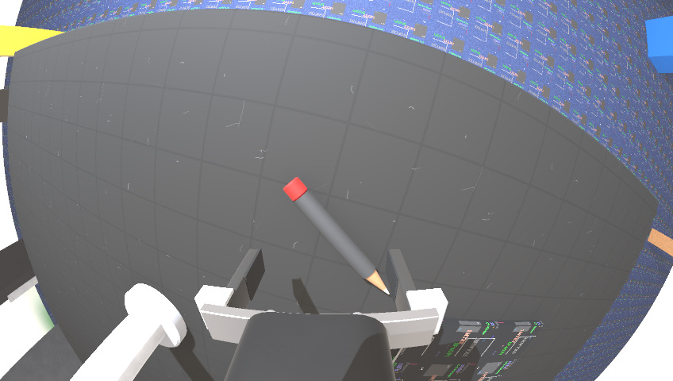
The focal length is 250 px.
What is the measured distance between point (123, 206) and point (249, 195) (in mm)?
156

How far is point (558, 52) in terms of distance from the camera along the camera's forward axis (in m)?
0.690

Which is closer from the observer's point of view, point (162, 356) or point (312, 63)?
point (312, 63)

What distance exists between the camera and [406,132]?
0.160m

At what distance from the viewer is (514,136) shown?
154mm

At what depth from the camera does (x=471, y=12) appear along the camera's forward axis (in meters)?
0.702

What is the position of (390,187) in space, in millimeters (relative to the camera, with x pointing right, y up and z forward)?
(38, 2, 171)

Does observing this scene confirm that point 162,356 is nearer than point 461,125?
No

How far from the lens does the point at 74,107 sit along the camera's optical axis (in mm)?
168

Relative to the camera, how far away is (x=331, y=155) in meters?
0.168

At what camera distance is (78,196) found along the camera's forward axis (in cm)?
19.8

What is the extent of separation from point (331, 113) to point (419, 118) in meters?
0.059

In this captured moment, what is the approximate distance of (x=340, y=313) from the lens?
0.204 m

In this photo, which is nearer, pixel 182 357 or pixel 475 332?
pixel 475 332

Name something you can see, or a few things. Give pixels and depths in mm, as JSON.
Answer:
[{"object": "marker", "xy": [332, 232], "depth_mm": 169}, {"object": "book", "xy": [467, 351], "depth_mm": 203}]

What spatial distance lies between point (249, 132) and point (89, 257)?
0.326 metres

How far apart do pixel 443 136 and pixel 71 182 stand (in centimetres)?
41.7

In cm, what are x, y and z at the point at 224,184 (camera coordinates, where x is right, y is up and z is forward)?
(-8.6, 0.5, 17.9)
